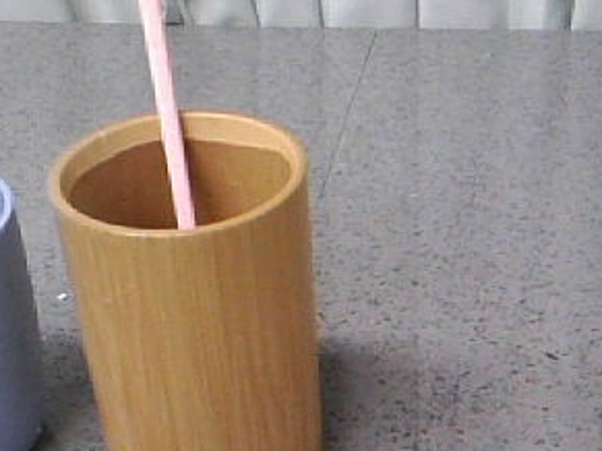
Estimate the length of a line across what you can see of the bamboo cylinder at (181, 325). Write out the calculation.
Actual size ≈ 7.6 cm
Edges: (83, 334), (315, 315)
Size in pixels = √((315 − 83)² + (334 − 315)²) = 233 px
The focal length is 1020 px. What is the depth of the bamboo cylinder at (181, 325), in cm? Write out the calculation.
Distance = focal length × actual size / size in pixels = 1020 × 7.6 / 233 = 33.3 cm
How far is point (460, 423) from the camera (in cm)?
40.9
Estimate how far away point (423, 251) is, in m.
0.509
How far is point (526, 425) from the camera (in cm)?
40.6
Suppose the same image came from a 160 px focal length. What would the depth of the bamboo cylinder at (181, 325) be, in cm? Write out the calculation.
Distance = focal length × actual size / size in pixels = 160 × 7.6 / 233 = 5.2 cm
